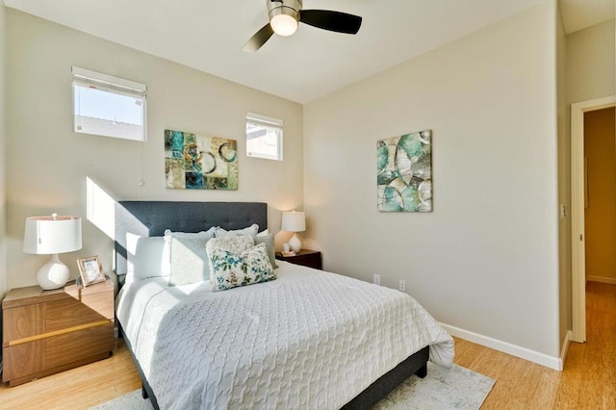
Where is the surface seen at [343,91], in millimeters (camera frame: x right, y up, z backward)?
(467, 1502, -3814)

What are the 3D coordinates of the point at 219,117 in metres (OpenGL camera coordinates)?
(-1.07, 1.06, -3.48)

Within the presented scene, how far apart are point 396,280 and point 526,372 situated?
1.33m

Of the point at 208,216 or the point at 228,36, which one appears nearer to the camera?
the point at 228,36

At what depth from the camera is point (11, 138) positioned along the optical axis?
229cm

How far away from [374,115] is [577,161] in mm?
1983

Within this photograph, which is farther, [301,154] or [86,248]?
[301,154]

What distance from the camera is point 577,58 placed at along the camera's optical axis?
263cm

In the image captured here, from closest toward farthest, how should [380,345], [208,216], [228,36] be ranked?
[380,345]
[228,36]
[208,216]

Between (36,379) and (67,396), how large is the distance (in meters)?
0.39

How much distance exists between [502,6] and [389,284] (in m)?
2.78

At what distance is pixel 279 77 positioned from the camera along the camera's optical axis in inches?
137

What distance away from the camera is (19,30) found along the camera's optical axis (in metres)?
2.33

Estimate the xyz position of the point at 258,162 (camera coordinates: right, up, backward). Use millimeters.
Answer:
(-665, 574, -3852)

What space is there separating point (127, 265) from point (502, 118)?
3.61 m

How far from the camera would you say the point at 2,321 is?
2.07 meters

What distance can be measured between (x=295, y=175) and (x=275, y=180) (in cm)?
39

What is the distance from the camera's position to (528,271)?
2.36 metres

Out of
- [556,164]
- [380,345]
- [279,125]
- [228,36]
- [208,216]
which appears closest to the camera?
[380,345]

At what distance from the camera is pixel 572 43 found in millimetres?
2668

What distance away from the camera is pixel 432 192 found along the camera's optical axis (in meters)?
2.92

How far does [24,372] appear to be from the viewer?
6.66ft
